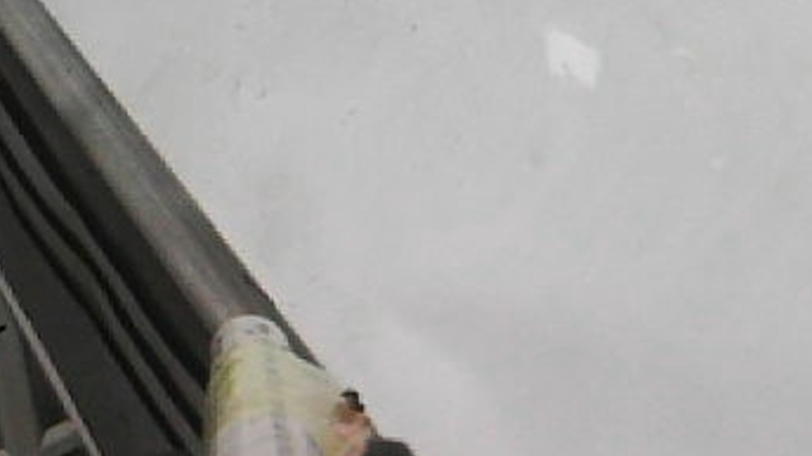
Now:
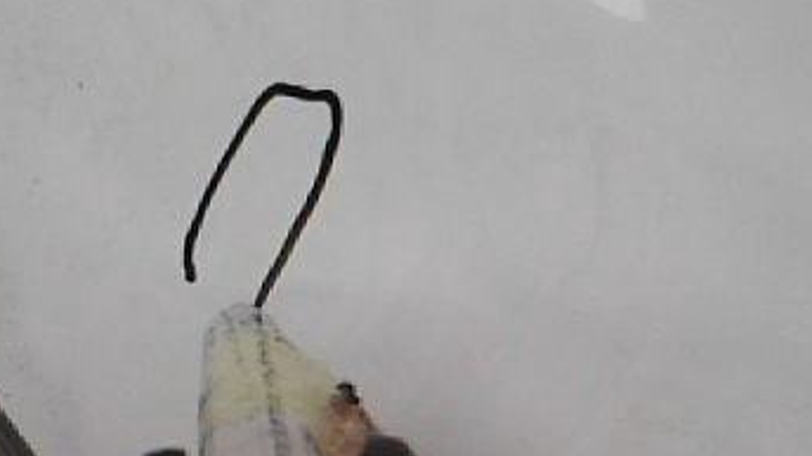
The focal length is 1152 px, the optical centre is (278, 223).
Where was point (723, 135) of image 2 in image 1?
out of view
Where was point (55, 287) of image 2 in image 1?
[360, 206]
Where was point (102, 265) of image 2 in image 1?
[416, 188]
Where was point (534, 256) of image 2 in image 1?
out of view
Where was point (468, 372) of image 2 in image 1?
out of view
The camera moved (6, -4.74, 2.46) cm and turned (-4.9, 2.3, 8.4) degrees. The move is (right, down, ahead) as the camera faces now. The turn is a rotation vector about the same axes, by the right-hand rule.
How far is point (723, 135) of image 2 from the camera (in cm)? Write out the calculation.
In image 1: out of view, so can't triangulate
Depth ≈ 17.0 cm
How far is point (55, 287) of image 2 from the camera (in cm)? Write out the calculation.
In image 1: (360, 206)
Lens distortion: small
Without the rotation = (360, 206) rotated by (4.9, -2.3, -8.4) degrees = (303, 99)
Disparity in x = 303 - 55 = 248 px
Pixels from centre = 303 - 278 = 25 px
Depth = (focal length · move right - pixels from centre · move ahead) / disparity = (1152 · 6 - 25 · 2.46) / 248 = (6912 - 61.5) / 248 = 6850.5 / 248 = 27.6 cm
